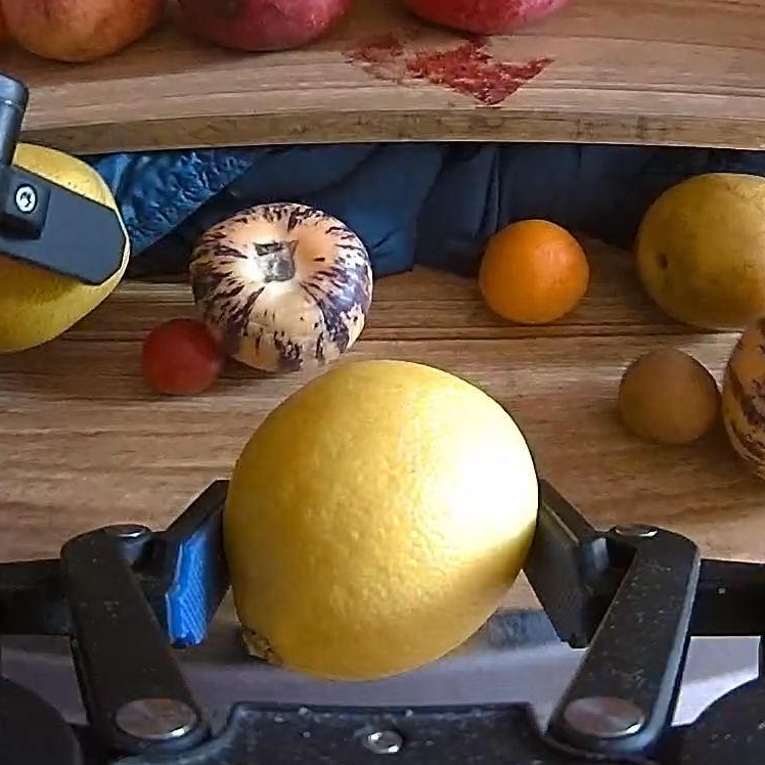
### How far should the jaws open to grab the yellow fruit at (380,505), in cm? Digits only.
4.8

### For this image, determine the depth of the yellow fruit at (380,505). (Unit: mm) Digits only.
108

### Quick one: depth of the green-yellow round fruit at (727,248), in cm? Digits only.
21.4

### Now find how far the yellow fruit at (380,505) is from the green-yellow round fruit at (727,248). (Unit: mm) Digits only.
157

